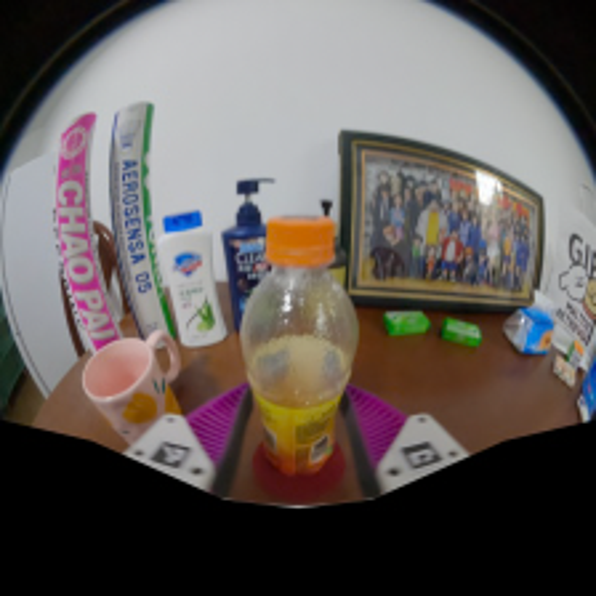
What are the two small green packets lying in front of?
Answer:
The framed group photo
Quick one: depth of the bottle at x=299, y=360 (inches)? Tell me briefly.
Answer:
Maybe 3.6 in.
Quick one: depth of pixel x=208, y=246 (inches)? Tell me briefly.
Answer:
About 11.7 in from the camera.
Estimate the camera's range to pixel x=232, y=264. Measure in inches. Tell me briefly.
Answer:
Around 12.5 in.
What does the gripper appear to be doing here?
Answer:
It seems to be picking up or putting down a drink with an orange cap.
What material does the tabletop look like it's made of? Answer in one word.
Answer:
Wood
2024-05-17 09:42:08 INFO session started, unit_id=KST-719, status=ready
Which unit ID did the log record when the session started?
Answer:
The log recorded the unit ID KST-719.
